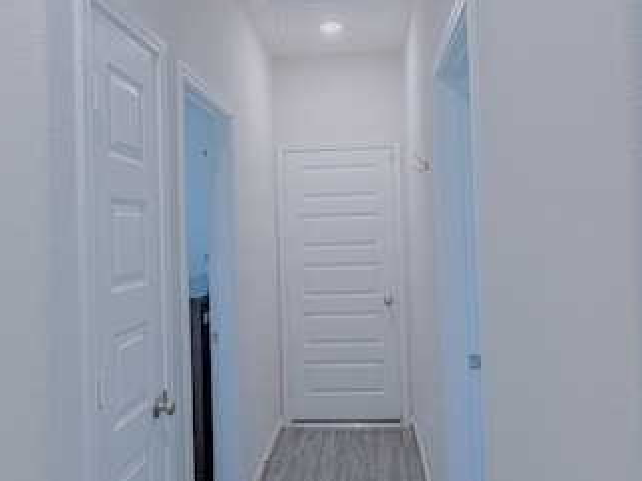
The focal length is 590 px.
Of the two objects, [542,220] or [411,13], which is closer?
[542,220]

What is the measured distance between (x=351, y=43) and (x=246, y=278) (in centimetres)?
183

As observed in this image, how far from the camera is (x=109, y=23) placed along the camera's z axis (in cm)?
159

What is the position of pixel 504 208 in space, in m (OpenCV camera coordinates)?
(0.38, -0.07, 1.22)

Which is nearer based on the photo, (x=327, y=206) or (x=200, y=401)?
(x=200, y=401)

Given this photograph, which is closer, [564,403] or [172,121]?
[564,403]

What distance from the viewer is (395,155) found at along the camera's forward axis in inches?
168

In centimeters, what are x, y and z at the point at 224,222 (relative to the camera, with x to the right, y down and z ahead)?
(-49, -10, 305)

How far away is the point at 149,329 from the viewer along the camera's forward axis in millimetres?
1865

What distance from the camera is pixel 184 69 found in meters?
2.18

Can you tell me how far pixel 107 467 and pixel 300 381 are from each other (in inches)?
113

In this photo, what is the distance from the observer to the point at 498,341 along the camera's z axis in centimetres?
133

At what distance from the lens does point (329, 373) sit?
4.35 m

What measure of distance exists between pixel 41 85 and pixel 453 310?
161 centimetres

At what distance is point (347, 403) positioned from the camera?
171 inches

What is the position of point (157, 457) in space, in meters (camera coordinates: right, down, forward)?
(-0.52, 0.69, 1.92)

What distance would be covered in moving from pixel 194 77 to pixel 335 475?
244 centimetres

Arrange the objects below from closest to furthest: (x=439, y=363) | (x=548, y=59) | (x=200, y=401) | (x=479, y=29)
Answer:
(x=548, y=59)
(x=479, y=29)
(x=439, y=363)
(x=200, y=401)

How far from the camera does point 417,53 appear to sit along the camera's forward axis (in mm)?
3002

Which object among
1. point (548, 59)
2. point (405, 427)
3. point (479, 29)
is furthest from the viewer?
point (405, 427)

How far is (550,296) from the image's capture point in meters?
0.94

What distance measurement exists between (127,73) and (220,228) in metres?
1.40

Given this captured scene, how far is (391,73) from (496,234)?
3.21m
